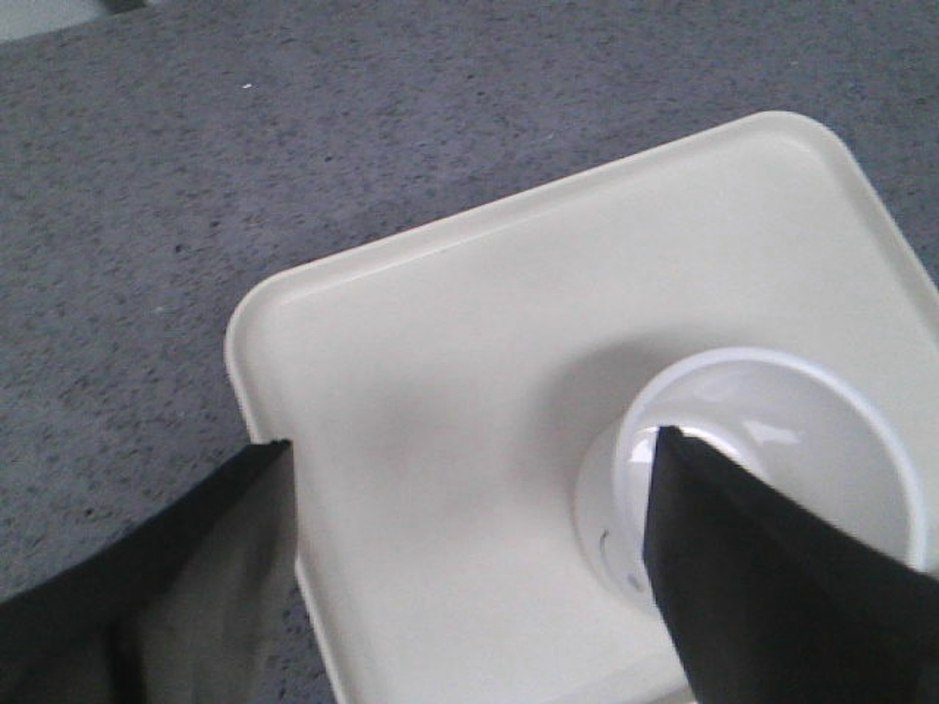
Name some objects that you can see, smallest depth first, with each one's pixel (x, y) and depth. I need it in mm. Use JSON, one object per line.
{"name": "white cup", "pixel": [791, 423], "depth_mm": 253}
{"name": "white tray", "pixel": [442, 389], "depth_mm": 310}

